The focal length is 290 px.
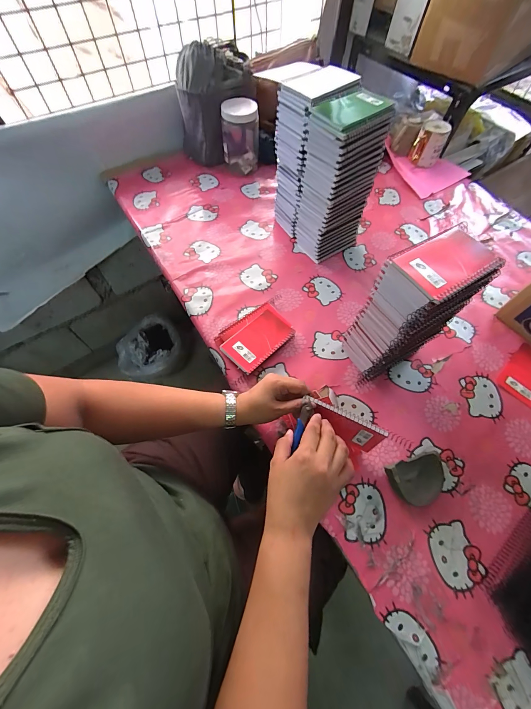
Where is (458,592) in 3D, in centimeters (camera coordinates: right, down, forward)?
(27.0, 33.3, 40.2)

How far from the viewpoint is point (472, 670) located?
365mm

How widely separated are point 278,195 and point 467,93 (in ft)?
1.981

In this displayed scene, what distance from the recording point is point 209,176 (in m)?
0.866

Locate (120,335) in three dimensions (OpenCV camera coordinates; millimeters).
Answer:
(-641, -86, 1273)

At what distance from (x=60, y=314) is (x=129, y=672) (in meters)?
1.197

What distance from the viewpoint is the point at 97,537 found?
205mm

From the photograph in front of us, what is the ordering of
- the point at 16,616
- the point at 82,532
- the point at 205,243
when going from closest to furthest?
the point at 16,616
the point at 82,532
the point at 205,243

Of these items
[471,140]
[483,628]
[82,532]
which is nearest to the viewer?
[82,532]

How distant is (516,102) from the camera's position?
4.075ft

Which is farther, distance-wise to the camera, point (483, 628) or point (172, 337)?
point (172, 337)

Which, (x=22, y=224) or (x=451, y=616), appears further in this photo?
(x=22, y=224)

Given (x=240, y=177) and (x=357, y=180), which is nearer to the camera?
(x=357, y=180)

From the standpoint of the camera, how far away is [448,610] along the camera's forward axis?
1.284 ft

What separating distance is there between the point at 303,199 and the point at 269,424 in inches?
18.91

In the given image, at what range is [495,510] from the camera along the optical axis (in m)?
0.452

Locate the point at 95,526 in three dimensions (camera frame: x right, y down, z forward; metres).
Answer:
(-0.124, 0.125, 0.210)

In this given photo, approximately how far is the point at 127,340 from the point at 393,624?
1256mm

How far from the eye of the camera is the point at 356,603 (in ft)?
3.233

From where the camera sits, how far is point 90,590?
0.589 ft

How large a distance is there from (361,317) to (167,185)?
28.36 inches

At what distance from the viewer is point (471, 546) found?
1.413 ft

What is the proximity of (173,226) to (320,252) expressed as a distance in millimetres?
396
